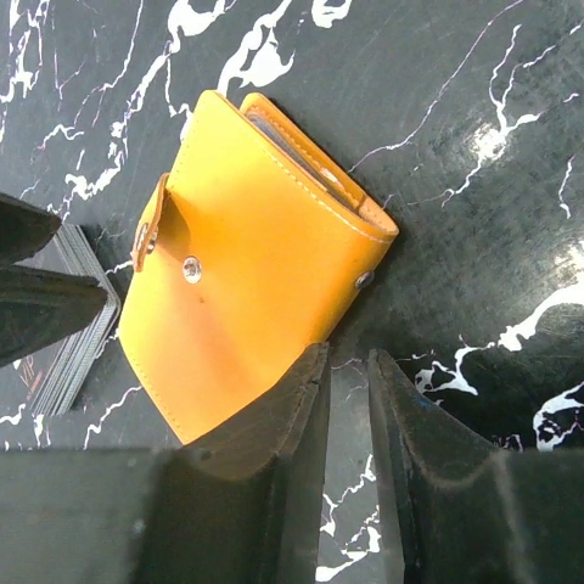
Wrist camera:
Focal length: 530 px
| lateral correction for the card holder at [267, 236] | left |
| forward gap from the gripper tips along the tool axis to the card holder at [267, 236] (inches) | 1.1 |
